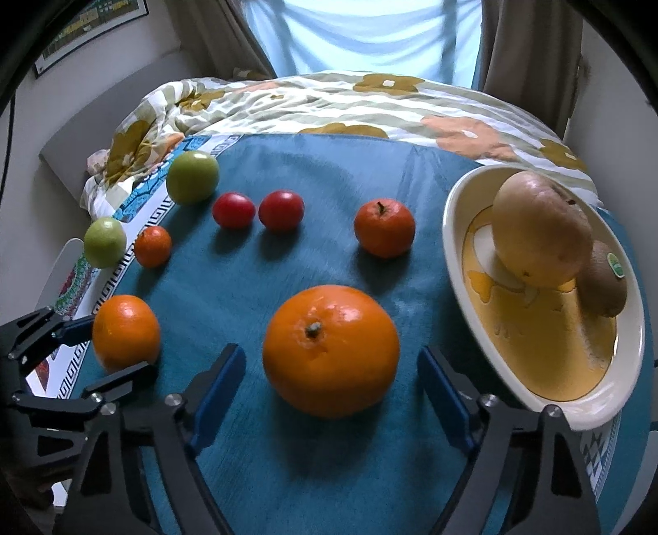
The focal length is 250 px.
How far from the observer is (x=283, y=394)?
95mm

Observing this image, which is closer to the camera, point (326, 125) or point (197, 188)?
point (197, 188)

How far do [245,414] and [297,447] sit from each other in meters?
0.03

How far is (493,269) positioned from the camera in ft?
0.46

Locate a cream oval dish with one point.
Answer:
(534, 390)

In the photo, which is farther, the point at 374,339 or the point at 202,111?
the point at 202,111

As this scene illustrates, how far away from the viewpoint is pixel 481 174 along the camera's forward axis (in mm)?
148

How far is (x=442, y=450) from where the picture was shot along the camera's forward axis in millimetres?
98

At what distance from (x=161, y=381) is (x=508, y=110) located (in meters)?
1.20

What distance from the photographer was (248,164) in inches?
9.54

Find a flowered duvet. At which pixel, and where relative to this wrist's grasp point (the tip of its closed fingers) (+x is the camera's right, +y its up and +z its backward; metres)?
(329, 107), offset (-0.004, 0.626, -0.585)

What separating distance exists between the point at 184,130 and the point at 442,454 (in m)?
1.16

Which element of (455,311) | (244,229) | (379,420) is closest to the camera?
(379,420)

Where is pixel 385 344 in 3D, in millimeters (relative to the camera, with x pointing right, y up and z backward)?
(21, -24, -92)

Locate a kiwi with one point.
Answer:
(602, 284)

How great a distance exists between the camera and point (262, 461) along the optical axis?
105mm

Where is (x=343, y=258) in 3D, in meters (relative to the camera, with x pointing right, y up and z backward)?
(0.009, 0.014, -0.164)

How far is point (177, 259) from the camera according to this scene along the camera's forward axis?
0.18m

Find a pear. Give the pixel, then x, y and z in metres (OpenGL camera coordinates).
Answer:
[540, 231], at (0.108, 0.026, -0.094)

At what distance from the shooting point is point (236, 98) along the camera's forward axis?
81.3 centimetres

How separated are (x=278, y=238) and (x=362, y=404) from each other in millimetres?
131
